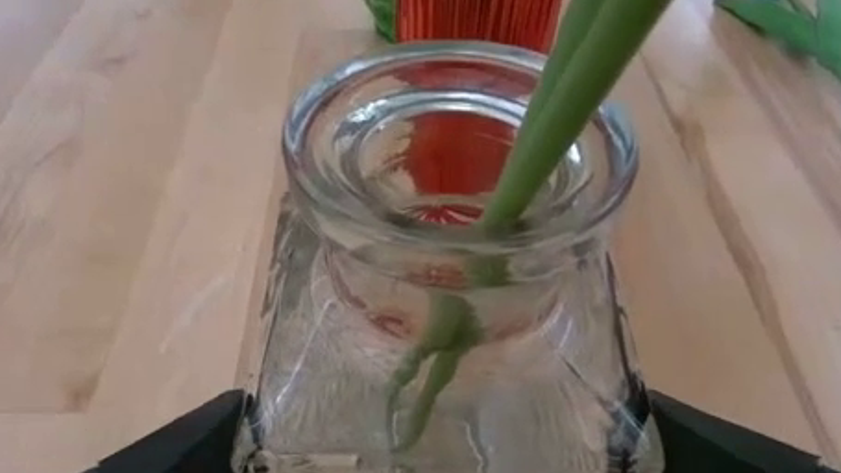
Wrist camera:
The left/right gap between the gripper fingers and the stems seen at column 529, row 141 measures 0.007 meters to the right.
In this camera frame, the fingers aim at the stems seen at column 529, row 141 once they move up.
